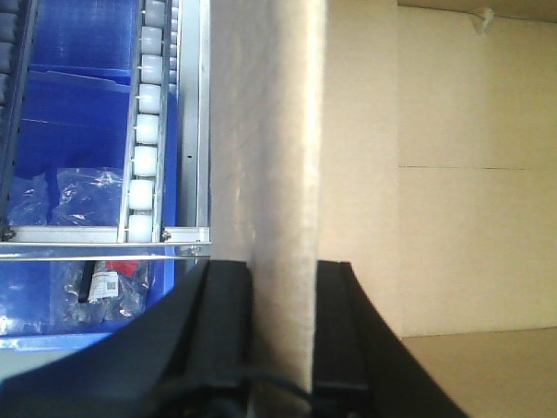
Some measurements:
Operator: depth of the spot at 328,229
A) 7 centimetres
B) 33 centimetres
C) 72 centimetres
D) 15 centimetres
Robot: B
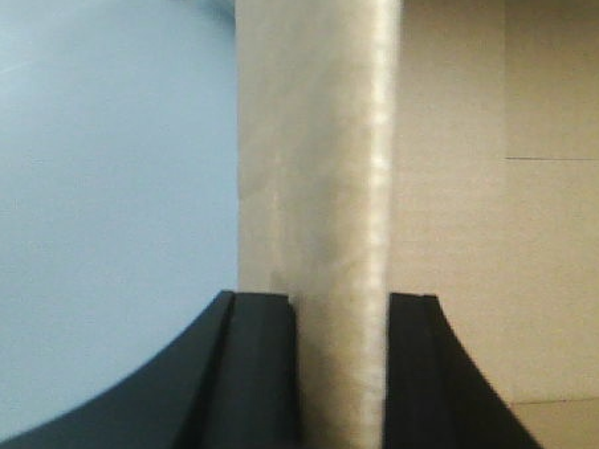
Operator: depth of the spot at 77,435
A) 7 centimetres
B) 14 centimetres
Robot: A
